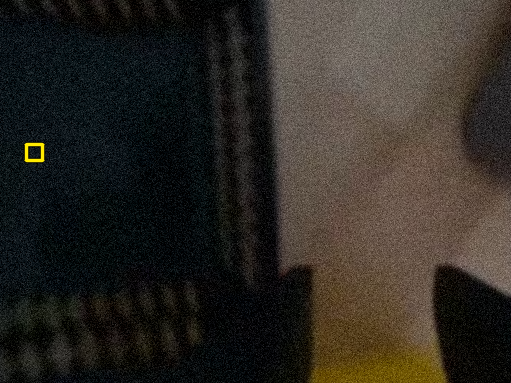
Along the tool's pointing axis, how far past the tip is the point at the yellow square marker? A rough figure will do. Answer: That'd be 2 in.
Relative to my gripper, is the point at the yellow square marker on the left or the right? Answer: Should be left.
